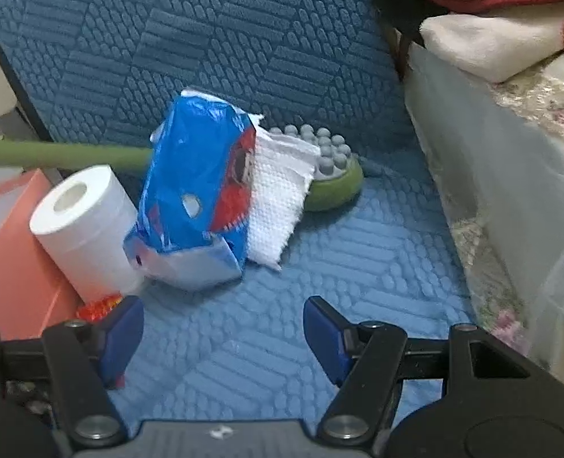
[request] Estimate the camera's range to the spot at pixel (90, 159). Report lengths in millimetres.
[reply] About 377 millimetres.
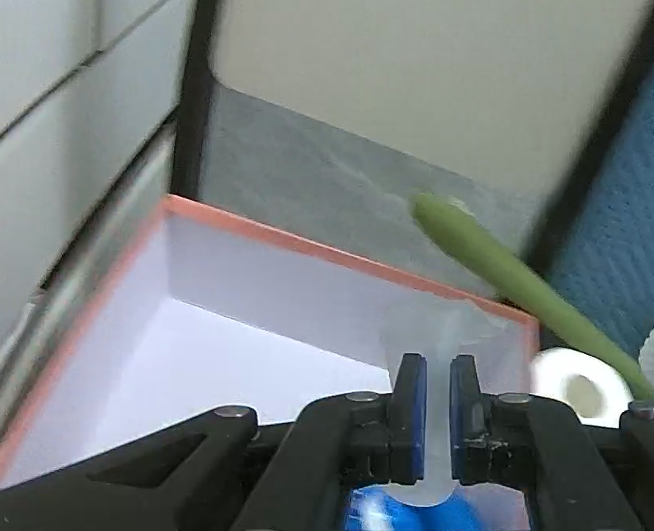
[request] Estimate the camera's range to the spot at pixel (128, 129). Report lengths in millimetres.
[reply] About 751 millimetres.
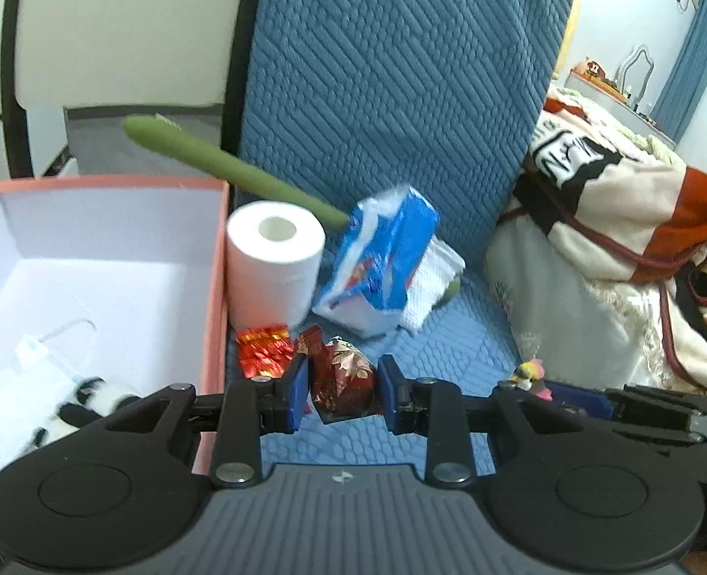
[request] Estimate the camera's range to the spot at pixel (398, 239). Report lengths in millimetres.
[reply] About 355 millimetres.
